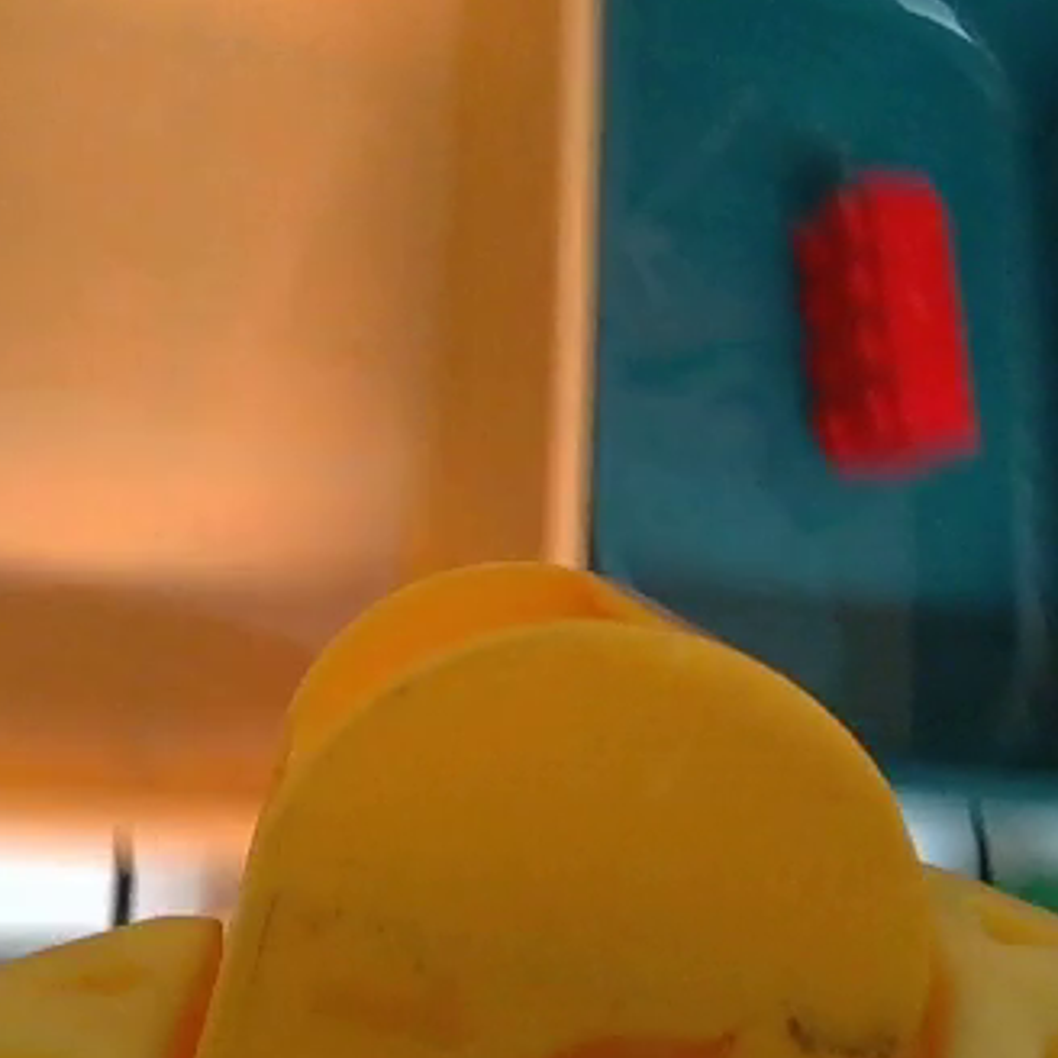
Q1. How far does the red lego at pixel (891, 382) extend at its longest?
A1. 7.1 cm.

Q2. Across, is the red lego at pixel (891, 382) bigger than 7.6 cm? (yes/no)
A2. No.

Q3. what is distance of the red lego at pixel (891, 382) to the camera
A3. 29.6 cm.

